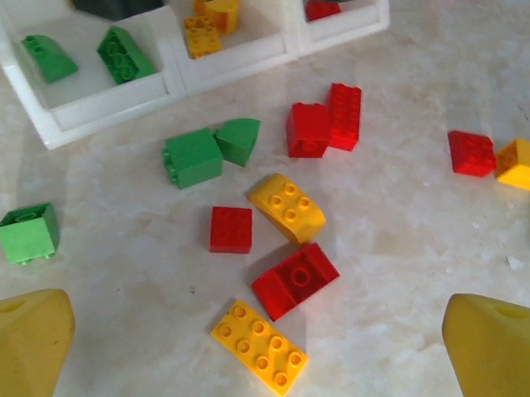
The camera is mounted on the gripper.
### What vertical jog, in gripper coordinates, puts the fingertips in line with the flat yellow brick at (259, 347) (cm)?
down: 15

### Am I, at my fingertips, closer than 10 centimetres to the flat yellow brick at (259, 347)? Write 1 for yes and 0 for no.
0

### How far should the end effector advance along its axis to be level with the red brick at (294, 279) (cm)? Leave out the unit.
14

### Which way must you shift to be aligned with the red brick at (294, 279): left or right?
right

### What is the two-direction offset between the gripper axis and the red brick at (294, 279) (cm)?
right: 3, down: 12

